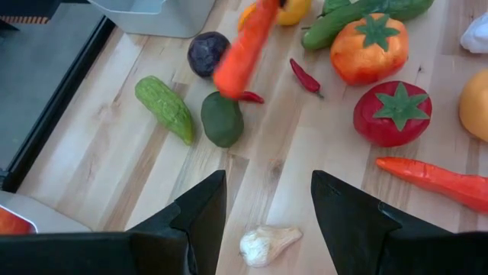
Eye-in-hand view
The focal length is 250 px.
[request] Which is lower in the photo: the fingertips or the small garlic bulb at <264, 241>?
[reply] the small garlic bulb at <264, 241>
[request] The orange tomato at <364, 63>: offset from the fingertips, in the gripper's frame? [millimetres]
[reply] right 117 millimetres; up 42 millimetres; forward 180 millimetres
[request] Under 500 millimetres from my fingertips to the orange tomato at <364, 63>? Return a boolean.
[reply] true
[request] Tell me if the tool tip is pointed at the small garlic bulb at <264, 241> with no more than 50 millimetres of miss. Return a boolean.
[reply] false
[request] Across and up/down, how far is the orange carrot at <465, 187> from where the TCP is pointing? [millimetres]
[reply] right 187 millimetres; down 60 millimetres
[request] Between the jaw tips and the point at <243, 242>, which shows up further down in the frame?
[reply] the point at <243, 242>
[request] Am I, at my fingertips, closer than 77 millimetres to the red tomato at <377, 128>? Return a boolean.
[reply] false
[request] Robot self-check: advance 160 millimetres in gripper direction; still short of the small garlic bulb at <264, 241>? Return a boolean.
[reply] false
